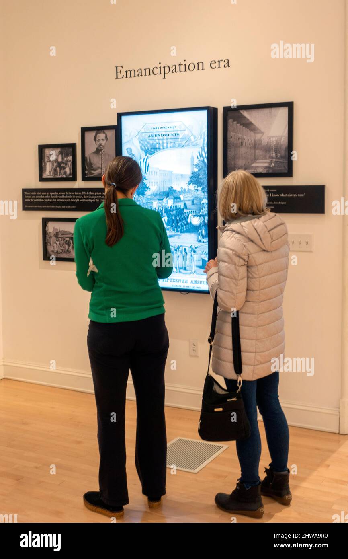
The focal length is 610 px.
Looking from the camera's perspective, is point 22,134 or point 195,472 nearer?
point 195,472

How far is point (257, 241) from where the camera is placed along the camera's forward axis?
263 centimetres

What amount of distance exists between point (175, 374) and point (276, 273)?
1.97 m

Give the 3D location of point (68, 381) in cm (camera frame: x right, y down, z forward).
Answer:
(-86, 83, 498)

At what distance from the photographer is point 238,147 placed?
4.02 metres

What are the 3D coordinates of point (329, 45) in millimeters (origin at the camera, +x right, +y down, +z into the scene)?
(944, -1421, 3707)

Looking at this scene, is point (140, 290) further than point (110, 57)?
No

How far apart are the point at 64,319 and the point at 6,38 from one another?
234cm

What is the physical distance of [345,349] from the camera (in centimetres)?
385

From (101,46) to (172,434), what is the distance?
9.32ft

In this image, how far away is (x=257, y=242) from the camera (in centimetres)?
263

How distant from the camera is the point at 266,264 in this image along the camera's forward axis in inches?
105

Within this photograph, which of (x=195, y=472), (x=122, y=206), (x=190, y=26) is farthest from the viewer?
(x=190, y=26)

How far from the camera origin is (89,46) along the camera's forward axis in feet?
15.0

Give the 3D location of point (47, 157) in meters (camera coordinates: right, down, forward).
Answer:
(-1.02, -0.98, 4.89)

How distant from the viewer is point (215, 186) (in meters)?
4.12

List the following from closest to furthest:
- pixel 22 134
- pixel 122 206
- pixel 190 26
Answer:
pixel 122 206, pixel 190 26, pixel 22 134

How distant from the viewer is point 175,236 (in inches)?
170

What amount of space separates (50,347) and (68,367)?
0.24m

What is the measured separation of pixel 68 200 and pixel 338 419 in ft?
8.47

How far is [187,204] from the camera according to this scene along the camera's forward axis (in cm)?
423

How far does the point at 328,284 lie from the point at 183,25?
2.00m

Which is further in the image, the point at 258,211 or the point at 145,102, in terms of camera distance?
the point at 145,102
